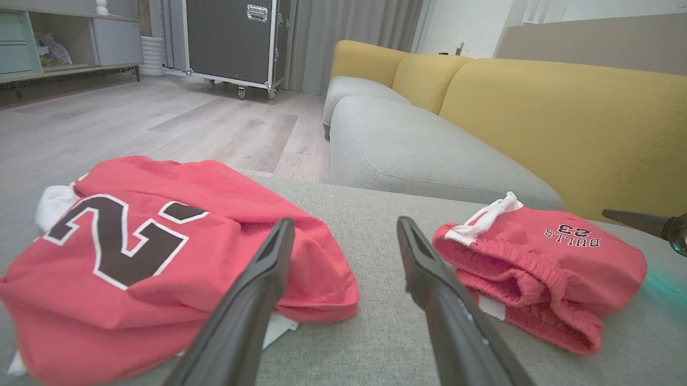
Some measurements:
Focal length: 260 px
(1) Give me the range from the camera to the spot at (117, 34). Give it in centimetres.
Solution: 184.6
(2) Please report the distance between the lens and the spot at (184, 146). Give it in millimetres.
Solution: 1273
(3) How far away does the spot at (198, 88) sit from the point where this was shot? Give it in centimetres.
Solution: 239.8
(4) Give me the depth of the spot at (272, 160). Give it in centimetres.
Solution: 132.4
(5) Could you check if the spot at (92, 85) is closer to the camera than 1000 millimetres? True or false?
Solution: False
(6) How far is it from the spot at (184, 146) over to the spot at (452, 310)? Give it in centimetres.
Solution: 148.7
